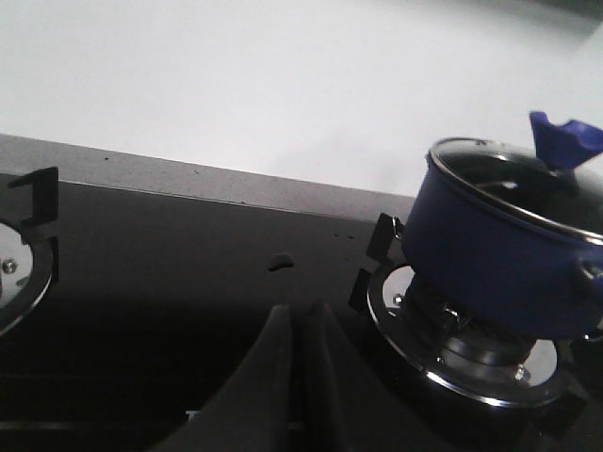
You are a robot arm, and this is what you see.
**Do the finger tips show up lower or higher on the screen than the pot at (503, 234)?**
The finger tips are lower in the picture.

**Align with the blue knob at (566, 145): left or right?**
From what I can see, right.

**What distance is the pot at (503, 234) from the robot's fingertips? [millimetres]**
Around 213 millimetres, I'd say.

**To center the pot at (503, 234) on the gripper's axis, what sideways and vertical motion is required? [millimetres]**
You'd move 127 millimetres to the right and 45 millimetres down.

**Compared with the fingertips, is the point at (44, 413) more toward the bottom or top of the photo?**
The point at (44, 413) is closer to the bottom edge than the fingertips.

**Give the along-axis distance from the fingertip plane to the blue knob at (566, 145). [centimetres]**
The blue knob at (566, 145) is 20.1 centimetres ahead.

